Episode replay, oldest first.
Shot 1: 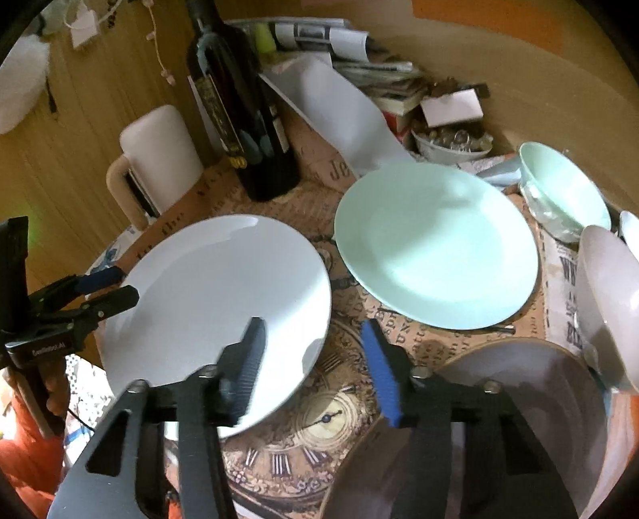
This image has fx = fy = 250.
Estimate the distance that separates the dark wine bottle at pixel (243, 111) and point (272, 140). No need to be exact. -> 5 cm
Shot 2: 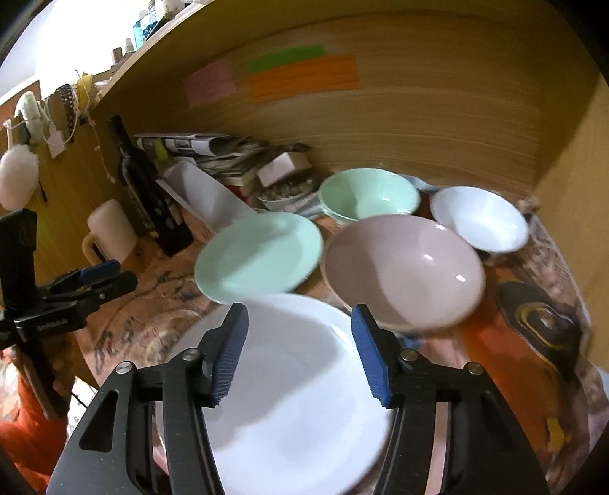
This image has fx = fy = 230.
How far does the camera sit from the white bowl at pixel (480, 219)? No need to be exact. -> 27 cm
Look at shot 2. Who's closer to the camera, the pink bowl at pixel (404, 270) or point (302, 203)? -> the pink bowl at pixel (404, 270)
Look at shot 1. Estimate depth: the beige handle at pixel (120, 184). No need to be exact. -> 20 cm
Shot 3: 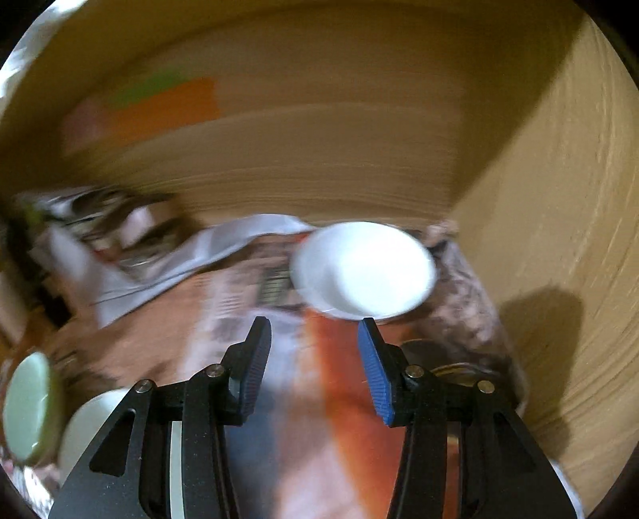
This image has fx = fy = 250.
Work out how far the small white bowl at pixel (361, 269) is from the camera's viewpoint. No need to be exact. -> 30 cm
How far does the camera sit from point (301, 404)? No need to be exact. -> 19 cm
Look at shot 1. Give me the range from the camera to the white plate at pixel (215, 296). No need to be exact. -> 19 cm
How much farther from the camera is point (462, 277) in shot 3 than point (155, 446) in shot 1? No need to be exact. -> 24 cm
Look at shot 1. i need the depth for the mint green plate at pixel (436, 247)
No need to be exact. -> 19 cm
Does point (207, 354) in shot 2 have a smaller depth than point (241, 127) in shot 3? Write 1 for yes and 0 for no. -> 1
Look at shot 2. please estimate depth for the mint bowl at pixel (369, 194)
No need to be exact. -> 37 cm
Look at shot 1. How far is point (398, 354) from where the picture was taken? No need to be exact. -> 9 cm
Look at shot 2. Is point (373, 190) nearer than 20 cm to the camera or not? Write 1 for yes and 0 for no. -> 0
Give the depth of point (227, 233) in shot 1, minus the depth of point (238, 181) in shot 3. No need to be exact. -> -10 cm
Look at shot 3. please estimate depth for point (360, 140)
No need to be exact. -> 28 cm
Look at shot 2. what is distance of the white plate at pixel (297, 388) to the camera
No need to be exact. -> 18 cm
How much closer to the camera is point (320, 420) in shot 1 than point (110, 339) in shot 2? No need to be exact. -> 13 cm
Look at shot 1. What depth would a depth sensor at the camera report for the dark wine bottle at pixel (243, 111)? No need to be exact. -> 21 cm
